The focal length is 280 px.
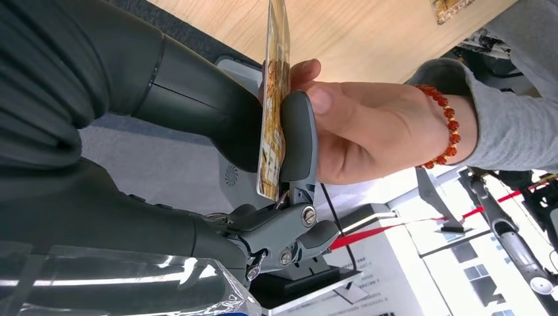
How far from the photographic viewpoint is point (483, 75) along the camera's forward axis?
812mm

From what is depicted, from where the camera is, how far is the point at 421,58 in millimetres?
482
